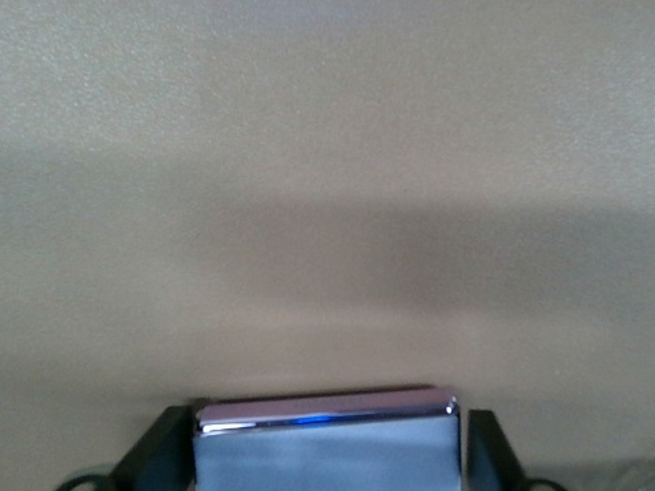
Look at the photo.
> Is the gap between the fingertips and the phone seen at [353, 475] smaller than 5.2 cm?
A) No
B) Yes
B)
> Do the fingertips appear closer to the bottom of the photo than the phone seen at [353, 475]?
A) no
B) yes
A)
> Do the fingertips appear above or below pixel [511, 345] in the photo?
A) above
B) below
B)
